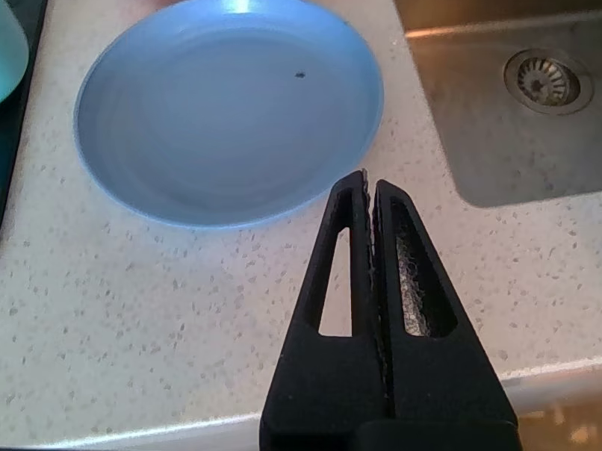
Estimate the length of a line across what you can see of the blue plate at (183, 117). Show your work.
Real size ≈ 19.9 cm
Edge pixels: (76, 135), (381, 84)
Size in pixels = √((381 − 76)² + (135 − 84)²) = 309 px
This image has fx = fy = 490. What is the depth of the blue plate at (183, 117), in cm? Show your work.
Depth = focal length × real size / size in pixels = 490 × 19.9 / 309 = 31.6 cm
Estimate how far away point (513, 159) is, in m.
0.588
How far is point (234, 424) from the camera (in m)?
0.251
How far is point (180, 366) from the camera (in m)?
0.263
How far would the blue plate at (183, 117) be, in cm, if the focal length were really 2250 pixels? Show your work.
Depth = focal length × real size / size in pixels = 2250 × 19.9 / 309 = 144.9 cm
